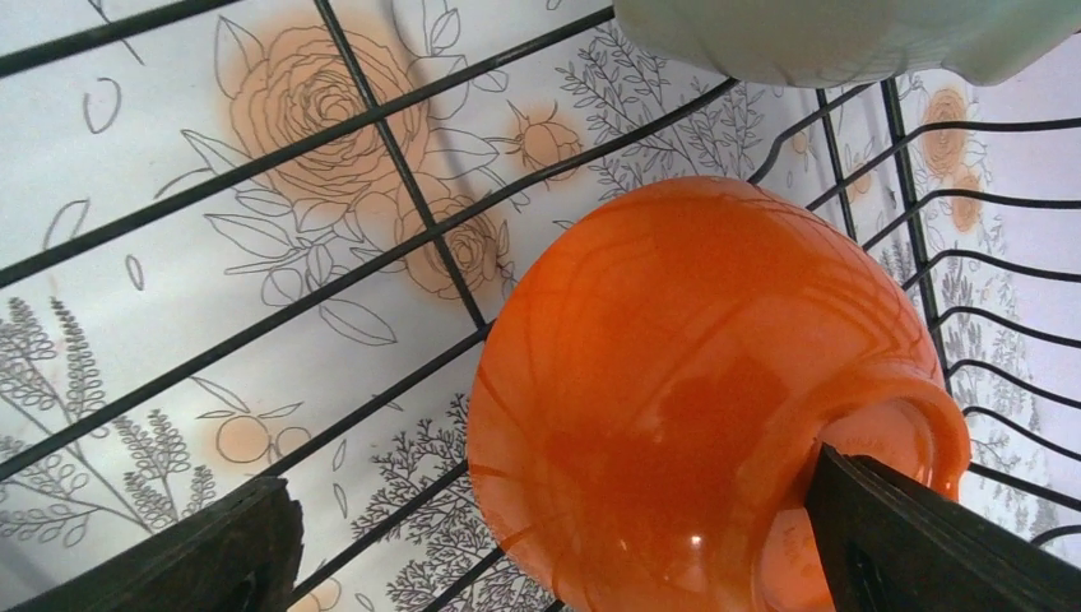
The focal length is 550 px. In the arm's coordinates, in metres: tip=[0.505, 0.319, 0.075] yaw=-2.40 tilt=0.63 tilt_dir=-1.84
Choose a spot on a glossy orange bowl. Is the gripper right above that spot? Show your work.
Glossy orange bowl: pixel (710, 343)
Spot straight below the gripper: (437, 415)
Error right in the image ≈ 0.023 m
Error up in the image ≈ 0.028 m
Image right, in the arm's axes = (cos(yaw), sin(yaw)) = (cos(-2.40), sin(-2.40)) = (-0.737, -0.675)
Image up, in the arm's axes = (-sin(yaw), cos(yaw)) = (0.675, -0.737)
Move = error right · image right + error up · image up = 0.023 · (-0.737, -0.675) + 0.028 · (0.675, -0.737) = (0.002, -0.036) m
New position = tip + move = (0.505, 0.319) + (0.002, -0.036) = (0.507, 0.283) m
Length of the move = √(0.002² + (-0.036)²) = 0.036 m
Lined up (within 0.02 m)? 0.036 ≥ 0.02, so no
